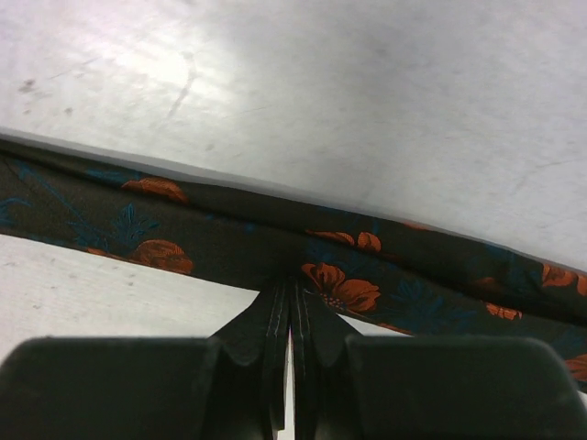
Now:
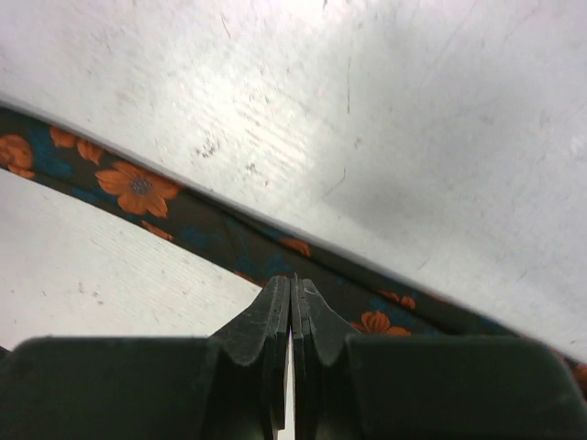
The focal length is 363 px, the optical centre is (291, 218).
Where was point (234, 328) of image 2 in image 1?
on the gripper
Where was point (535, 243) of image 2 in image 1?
[537, 126]
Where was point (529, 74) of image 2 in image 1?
out of view
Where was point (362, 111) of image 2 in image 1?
out of view
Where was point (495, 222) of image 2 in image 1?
[470, 102]
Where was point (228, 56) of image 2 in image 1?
out of view
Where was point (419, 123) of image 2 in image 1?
out of view
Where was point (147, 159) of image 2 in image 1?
out of view
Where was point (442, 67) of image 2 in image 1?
out of view
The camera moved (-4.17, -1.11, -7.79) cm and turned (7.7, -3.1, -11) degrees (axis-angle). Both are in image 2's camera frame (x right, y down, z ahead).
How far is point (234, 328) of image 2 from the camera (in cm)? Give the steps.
Match in image 1: it moves with the camera, so can't triangulate
Depth ≈ 8.3 cm
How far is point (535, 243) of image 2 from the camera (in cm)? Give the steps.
Match in image 1: (537, 126)
Lens distortion: small
Without the rotation = (537, 126) rotated by (-7.7, 3.1, 11) degrees = (571, 225)
Shift in x = 571 - 535 = 36 px
Pixels from centre = 571 - 291 = 280 px
Depth = (focal length · move right - pixels from centre · move ahead) / shift = (363 · (-4.17) - 280 · (-7.79)) / 36 = (-1513.71 - (-2181.2)) / 36 = 667.49 / 36 = 18.5 cm
